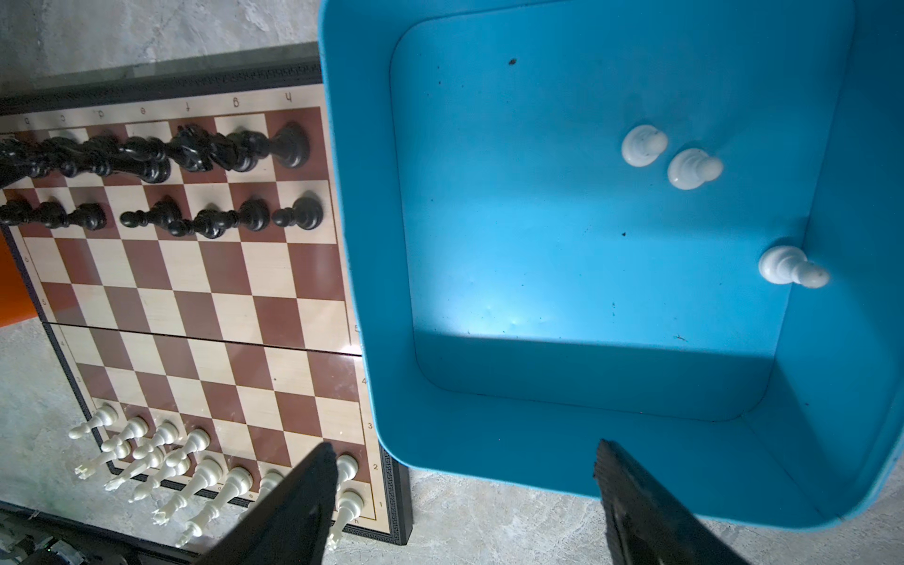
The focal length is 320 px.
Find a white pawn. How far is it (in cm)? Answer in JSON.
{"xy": [695, 167], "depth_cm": 12.8}
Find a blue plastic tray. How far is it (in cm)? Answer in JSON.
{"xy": [569, 309], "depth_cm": 16.7}
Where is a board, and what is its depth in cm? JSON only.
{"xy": [205, 334], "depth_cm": 21.1}
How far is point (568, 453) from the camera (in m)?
0.149
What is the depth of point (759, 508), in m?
0.119
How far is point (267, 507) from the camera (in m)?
0.068
